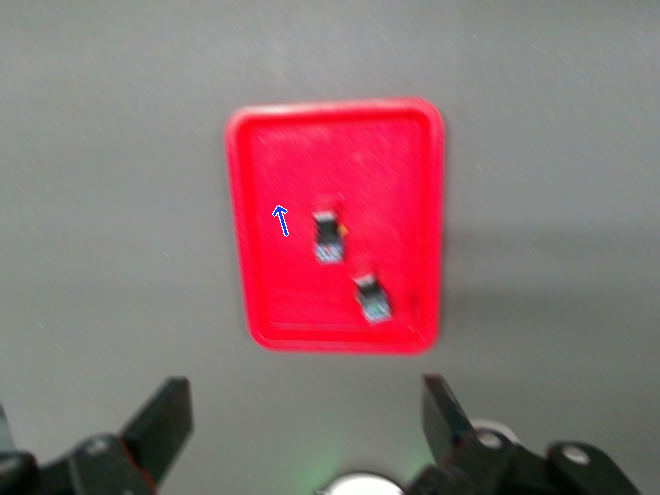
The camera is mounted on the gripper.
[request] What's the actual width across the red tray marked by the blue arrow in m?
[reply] 0.268
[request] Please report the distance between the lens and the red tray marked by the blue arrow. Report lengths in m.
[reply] 0.544
